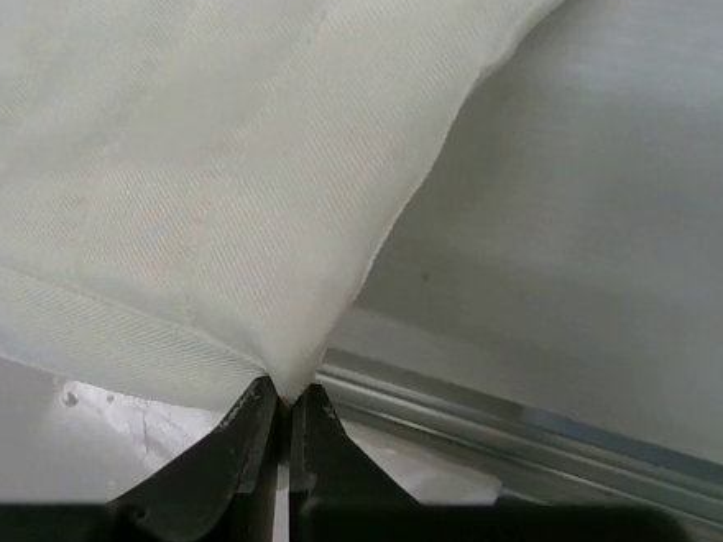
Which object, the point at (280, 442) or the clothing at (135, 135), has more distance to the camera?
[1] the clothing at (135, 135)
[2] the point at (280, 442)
1

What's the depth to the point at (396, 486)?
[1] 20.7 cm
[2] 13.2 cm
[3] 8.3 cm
3

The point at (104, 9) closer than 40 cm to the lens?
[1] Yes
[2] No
1

